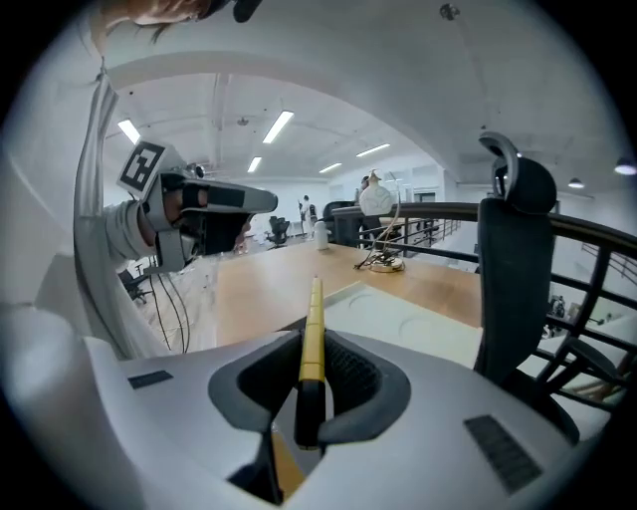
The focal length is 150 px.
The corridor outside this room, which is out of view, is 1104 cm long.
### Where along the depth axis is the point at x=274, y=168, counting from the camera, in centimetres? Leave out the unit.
520.4

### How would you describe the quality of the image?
The image has strong fisheye distortion with dark corners, and it looks somewhat soft.

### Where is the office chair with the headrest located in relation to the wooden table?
The chair is next to the table, on its right side as seen in the photo.

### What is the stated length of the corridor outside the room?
1104 cm

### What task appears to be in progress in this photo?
A gripper appears to be holding a yellow and black stick-like object over or near a table.

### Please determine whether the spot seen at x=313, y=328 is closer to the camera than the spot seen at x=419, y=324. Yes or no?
Yes

